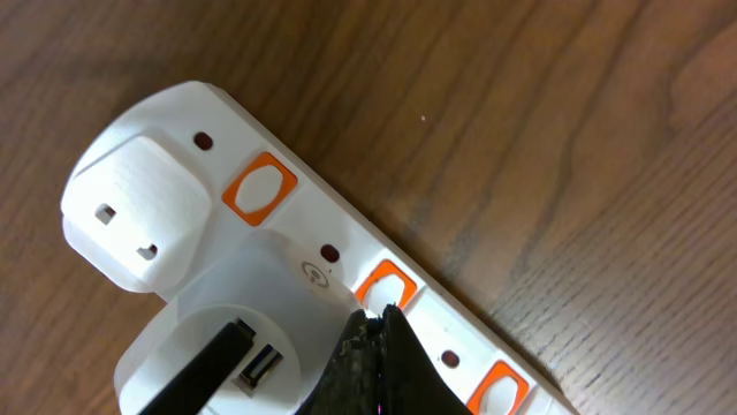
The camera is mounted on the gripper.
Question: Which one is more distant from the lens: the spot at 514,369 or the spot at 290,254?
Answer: The spot at 514,369

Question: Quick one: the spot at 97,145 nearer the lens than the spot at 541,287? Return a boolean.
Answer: True

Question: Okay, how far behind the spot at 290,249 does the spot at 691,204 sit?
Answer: 3 cm

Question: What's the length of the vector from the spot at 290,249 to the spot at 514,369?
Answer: 9 cm

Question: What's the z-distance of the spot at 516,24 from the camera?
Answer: 13 cm

